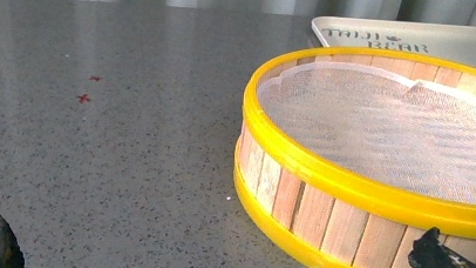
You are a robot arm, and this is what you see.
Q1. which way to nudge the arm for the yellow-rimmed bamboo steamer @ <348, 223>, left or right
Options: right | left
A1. right

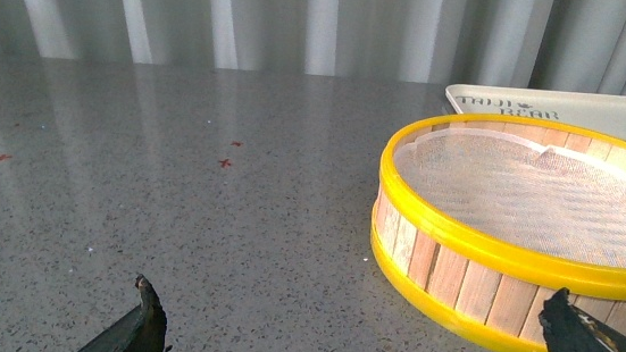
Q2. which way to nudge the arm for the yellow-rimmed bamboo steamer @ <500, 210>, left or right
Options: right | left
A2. right

